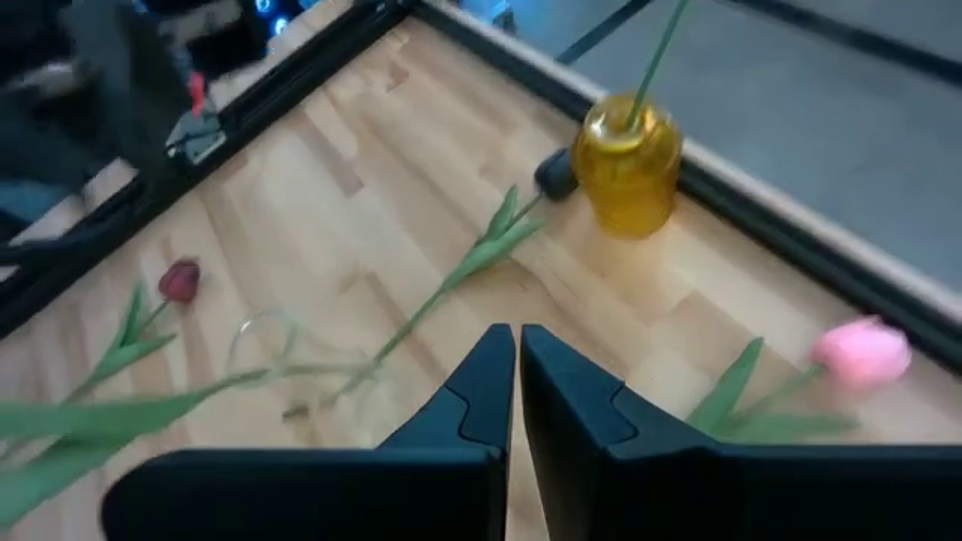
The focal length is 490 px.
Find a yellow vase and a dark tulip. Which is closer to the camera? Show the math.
Yellow vase: at (629, 166), depth ≈ 30.6 cm
Dark tulip: at (556, 172), depth ≈ 39.1 cm
Comparison: 30.6 < 39.1
Closer to the camera: yellow vase
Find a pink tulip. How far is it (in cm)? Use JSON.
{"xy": [863, 353], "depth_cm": 26.8}
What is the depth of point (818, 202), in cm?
118.4
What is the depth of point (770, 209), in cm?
33.5
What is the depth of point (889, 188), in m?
1.143
